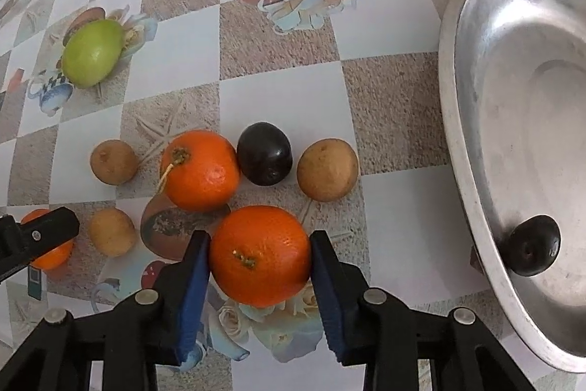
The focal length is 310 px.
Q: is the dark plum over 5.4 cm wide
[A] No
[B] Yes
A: [A] No
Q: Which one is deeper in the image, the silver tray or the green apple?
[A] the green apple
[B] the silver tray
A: [A] the green apple
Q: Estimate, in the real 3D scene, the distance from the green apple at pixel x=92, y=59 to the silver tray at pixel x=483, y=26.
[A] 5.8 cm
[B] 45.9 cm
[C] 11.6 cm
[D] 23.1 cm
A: [D] 23.1 cm
